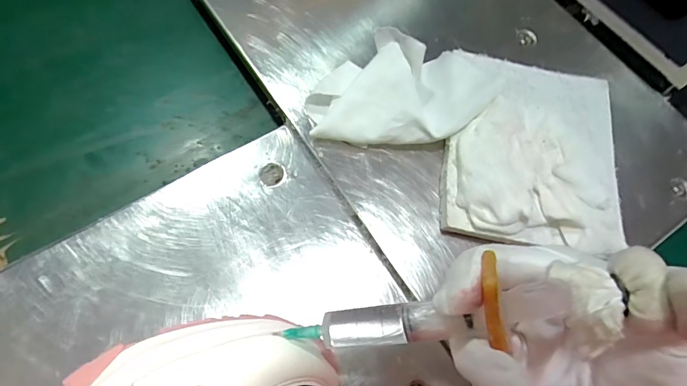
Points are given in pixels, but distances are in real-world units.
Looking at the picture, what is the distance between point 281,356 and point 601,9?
165.7cm

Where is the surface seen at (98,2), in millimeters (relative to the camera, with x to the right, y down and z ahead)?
(-254, -198, 416)

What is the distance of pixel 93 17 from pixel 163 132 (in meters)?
0.16

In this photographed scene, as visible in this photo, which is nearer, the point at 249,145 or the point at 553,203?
the point at 553,203

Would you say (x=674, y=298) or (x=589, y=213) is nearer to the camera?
(x=674, y=298)

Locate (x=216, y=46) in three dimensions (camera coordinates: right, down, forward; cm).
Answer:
(-12.3, -14.2, 38.9)

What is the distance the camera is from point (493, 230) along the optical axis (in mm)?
275

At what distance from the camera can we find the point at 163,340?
0.593 feet

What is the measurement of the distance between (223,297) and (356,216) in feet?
0.35

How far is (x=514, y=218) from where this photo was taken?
0.27 m

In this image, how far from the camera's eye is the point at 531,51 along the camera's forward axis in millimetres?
376

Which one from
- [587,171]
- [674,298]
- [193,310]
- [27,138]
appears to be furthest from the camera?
[27,138]

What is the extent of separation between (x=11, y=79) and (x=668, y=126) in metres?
0.59

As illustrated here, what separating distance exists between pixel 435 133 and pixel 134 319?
0.798 feet

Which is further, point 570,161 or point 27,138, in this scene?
point 27,138

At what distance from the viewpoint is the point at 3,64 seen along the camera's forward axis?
37.8 cm

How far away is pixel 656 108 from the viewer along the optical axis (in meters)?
0.35

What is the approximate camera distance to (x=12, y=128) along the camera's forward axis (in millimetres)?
348

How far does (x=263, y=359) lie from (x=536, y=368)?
0.406 ft

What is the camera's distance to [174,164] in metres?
0.34

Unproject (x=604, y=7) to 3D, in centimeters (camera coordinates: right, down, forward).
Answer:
(88.0, -62.6, 135.5)

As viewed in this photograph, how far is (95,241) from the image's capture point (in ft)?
0.91

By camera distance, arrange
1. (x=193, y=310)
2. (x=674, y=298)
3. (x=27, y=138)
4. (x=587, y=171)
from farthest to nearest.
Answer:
(x=27, y=138), (x=587, y=171), (x=193, y=310), (x=674, y=298)
